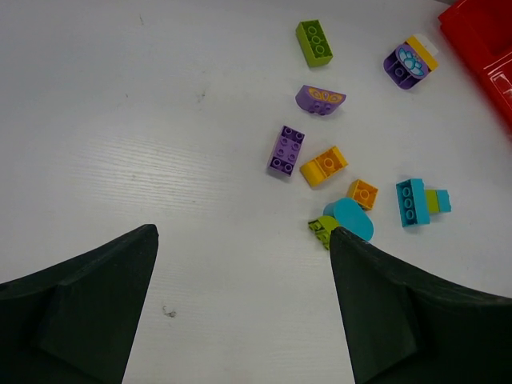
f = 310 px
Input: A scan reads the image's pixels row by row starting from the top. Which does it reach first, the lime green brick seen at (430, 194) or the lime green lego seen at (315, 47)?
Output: the lime green lego
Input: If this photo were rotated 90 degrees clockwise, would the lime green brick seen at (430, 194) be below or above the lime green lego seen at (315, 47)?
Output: below
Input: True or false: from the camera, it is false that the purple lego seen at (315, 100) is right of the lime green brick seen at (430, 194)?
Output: true
